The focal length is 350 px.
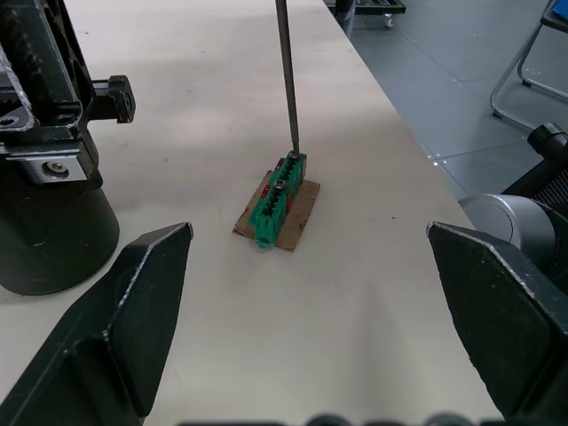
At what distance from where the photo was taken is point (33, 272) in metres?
0.113

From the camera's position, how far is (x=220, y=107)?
0.201 m

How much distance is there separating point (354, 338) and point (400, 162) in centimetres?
9.6

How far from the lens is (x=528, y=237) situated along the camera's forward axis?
27.7 cm

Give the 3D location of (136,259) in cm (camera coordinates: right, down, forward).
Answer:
(-3.1, 1.0, 7.3)

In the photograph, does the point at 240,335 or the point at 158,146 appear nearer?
the point at 240,335

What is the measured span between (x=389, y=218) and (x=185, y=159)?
0.101 meters

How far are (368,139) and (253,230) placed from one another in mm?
85

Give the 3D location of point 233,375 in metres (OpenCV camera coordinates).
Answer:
(-0.016, 0.051, 0.107)

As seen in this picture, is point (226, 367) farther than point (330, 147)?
No

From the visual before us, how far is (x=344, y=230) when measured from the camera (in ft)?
0.478

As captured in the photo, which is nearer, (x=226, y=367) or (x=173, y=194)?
(x=226, y=367)

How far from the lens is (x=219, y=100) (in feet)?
0.674

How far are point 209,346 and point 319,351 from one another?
0.036 metres

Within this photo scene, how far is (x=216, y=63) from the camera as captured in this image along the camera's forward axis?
23.4 cm

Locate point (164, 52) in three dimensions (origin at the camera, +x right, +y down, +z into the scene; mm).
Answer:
(-84, -111, 241)

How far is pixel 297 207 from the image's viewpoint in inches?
5.95

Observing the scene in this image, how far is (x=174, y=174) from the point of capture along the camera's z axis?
0.165m

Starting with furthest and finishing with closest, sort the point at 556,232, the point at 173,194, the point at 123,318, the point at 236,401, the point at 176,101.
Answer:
1. the point at 556,232
2. the point at 176,101
3. the point at 173,194
4. the point at 236,401
5. the point at 123,318

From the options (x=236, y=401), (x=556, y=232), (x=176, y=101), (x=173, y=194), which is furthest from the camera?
(x=556, y=232)

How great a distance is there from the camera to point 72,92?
8.5 cm

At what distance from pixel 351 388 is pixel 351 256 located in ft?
0.159

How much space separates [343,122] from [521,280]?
0.145 metres
